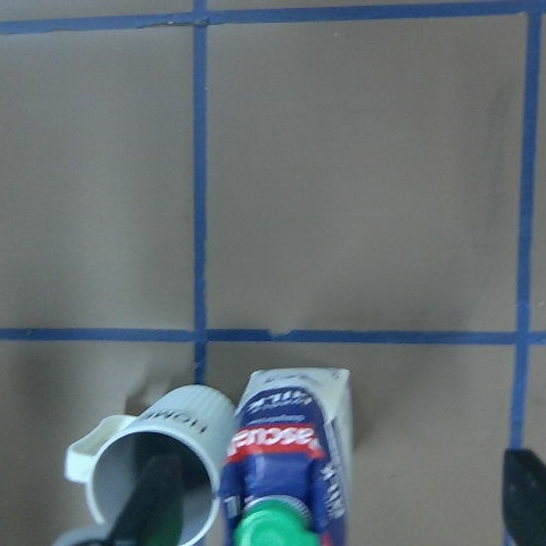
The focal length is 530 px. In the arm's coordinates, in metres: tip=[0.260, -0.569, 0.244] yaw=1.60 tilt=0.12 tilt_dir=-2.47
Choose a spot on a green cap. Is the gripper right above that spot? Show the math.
Green cap: at (270, 523)
Going straight down, the gripper lands at: (340, 343)
Offset right in the picture ≈ -0.030 m
Offset up in the picture ≈ -0.049 m
Picture right, in the arm's axes = (cos(yaw), sin(yaw)) = (cos(1.60), sin(1.60)) = (-0.029, 1.000)
Picture up, in the arm's axes = (-sin(yaw), cos(yaw)) = (-1.000, -0.029)
Move = offset right * picture right + offset up * picture up = -0.030 * (-0.029, 1.000) + (-0.049) * (-1.000, -0.029) = (0.050, -0.029) m
New position = tip + move = (0.260, -0.569) + (0.050, -0.029) = (0.310, -0.598) m
Distance to move = sqrt(0.050^2 + (-0.029)^2) = 0.058 m
Lined up (within 0.02 m)? 0.058 >= 0.02, so no
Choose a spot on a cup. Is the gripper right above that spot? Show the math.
Cup: at (189, 423)
Going straight down, the gripper lands at: (340, 343)
Offset right in the picture ≈ -0.097 m
Offset up in the picture ≈ -0.039 m
Picture right, in the arm's axes = (cos(yaw), sin(yaw)) = (cos(1.60), sin(1.60)) = (-0.029, 1.000)
Picture up, in the arm's axes = (-sin(yaw), cos(yaw)) = (-1.000, -0.029)
Move = offset right * picture right + offset up * picture up = -0.097 * (-0.029, 1.000) + (-0.039) * (-1.000, -0.029) = (0.042, -0.096) m
New position = tip + move = (0.260, -0.569) + (0.042, -0.096) = (0.302, -0.665) m
Distance to move = sqrt(0.042^2 + (-0.096)^2) = 0.105 m
Lined up (within 0.02 m)? 0.105 >= 0.02, so no
